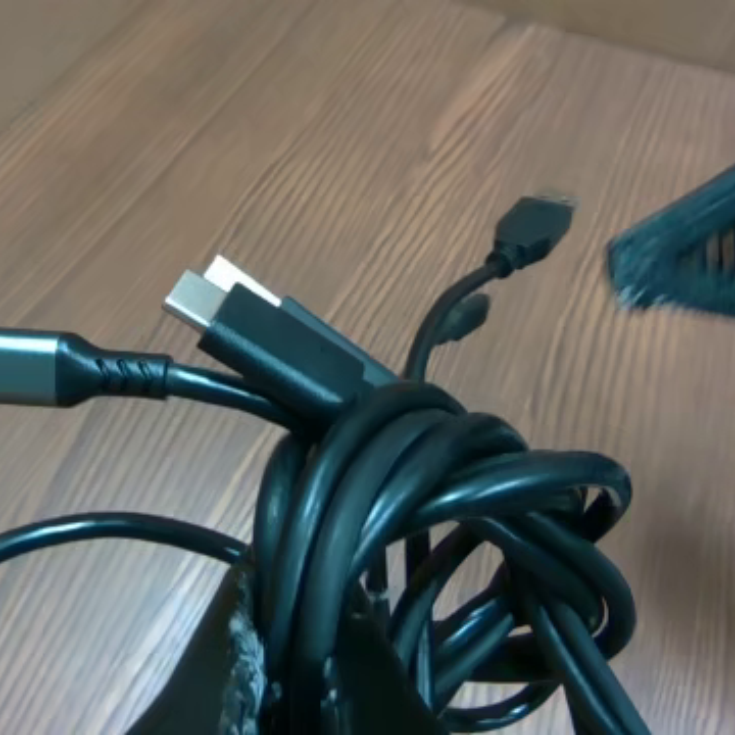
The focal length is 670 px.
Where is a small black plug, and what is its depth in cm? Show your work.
Position in the image: (533, 225)
Edges: (508, 211), (547, 250)
Apparent size = sqrt((547 - 508)**2 + (250 - 211)**2) = 55 px
True size ~ 1.5 cm
Depth = focal length * true size / apparent size = 670 * 1.5 / 55 = 18.3 cm
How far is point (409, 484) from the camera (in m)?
0.09
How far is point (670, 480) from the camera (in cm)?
45.1
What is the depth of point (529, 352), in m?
0.51
